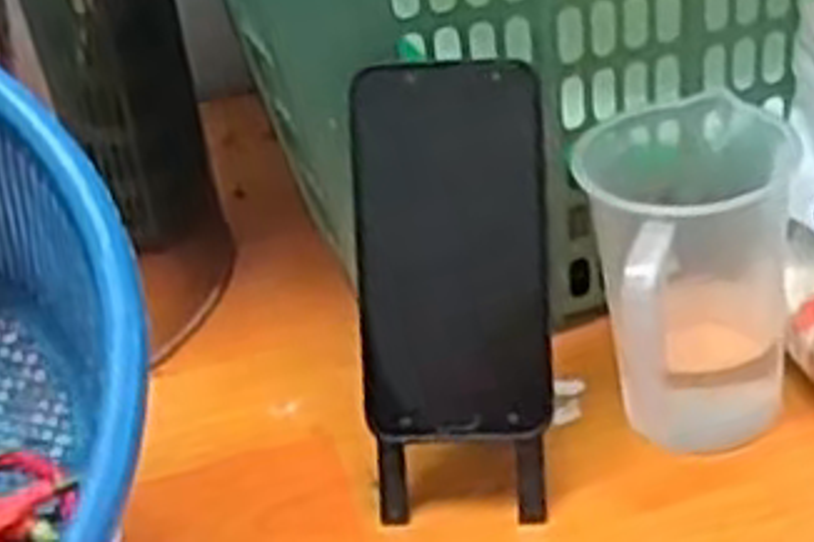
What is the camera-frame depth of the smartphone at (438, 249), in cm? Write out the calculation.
Edge pixels: (445, 61), (459, 436)
Actual size across the view ≈ 15.2 cm
Size in the image = √((459 - 445)² + (436 - 61)²) = 375 px
Focal length ≈ 1470 px
Depth = focal length × actual size / size in the image = 1470 × 15.2 / 375 = 59.6 cm
